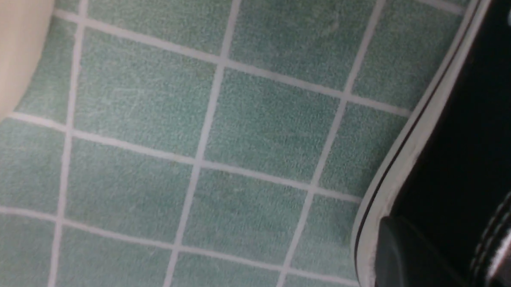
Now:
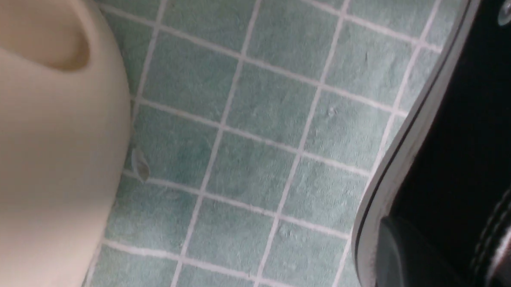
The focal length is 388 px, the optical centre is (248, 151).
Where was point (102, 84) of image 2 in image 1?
out of view
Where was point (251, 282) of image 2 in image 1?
out of view
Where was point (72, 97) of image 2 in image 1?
out of view
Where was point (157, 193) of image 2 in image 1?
out of view
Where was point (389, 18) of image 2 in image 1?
out of view
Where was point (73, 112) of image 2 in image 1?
out of view
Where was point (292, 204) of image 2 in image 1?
out of view
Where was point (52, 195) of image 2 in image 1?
out of view
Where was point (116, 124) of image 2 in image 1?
out of view
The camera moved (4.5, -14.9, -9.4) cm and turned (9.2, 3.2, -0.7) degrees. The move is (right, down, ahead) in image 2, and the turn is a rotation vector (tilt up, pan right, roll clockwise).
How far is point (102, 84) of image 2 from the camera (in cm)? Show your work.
Match in image 1: out of view, so can't triangulate
Estimated depth ≈ 18.7 cm
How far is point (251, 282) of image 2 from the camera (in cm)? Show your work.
Match in image 1: out of view, so can't triangulate
Estimated depth ≈ 23.9 cm
